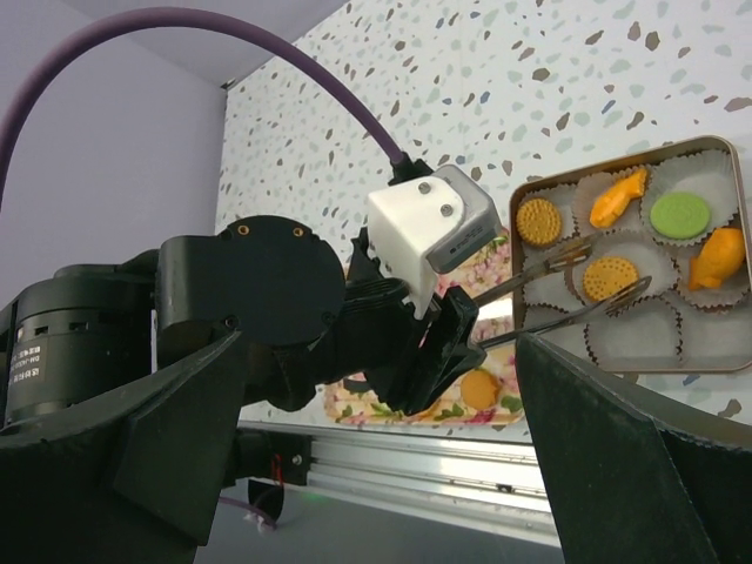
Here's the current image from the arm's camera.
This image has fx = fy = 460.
Question: How far do the arm's fingertips sit from the brown tray at pixel [711, 358] (cm)?
Answer: Around 34.2 cm to the brown tray at pixel [711, 358].

